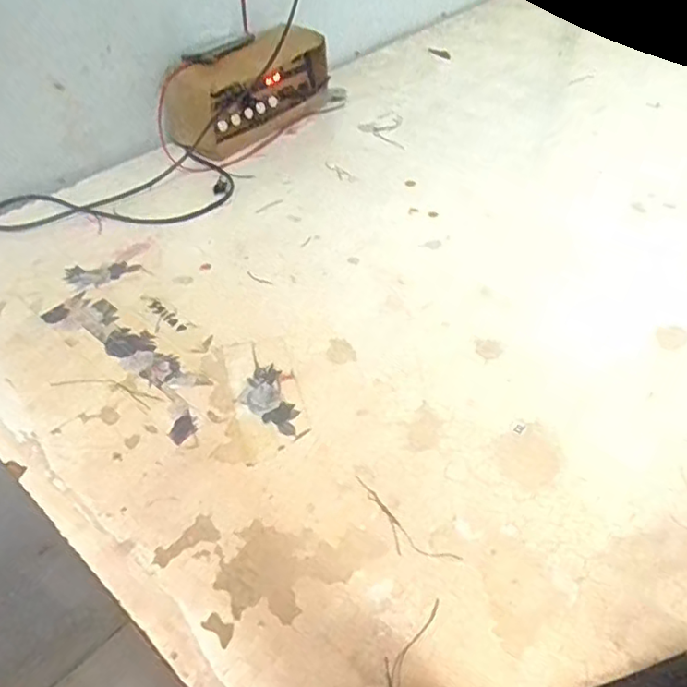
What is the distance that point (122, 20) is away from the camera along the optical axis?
0.578 meters

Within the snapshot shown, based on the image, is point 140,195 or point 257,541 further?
point 140,195

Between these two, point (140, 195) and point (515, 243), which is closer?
point (515, 243)

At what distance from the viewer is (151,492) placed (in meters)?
0.368

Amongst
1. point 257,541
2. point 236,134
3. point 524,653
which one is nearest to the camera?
point 524,653

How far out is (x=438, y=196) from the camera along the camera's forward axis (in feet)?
1.899

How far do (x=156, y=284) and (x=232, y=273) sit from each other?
0.062 m

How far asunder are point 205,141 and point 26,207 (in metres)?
0.180

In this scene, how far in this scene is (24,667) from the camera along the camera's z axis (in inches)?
35.62

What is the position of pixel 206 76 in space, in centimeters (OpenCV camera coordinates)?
(-13.4, -26.2, 59.8)

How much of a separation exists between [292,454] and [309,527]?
52mm

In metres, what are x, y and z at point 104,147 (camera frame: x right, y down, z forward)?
(-0.246, -0.202, 0.629)

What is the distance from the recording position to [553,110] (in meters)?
0.689

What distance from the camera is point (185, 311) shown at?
1.567 feet

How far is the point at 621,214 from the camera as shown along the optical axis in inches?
21.75

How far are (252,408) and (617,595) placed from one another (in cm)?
23.9

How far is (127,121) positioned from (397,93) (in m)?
0.313

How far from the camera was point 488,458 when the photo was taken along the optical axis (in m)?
0.373

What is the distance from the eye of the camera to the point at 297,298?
0.487 m

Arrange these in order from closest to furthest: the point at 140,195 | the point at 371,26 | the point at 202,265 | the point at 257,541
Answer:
the point at 257,541, the point at 202,265, the point at 140,195, the point at 371,26

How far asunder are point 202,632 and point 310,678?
0.196ft

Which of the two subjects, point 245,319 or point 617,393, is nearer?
point 617,393

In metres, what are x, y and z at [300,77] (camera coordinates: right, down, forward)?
(-0.049, -0.301, 0.690)
